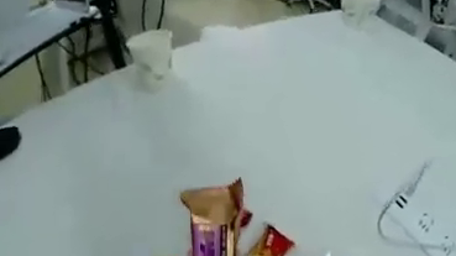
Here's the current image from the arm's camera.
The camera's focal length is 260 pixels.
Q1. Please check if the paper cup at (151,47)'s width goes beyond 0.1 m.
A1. No

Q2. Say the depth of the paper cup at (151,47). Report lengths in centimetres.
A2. 37.5 cm from the camera.

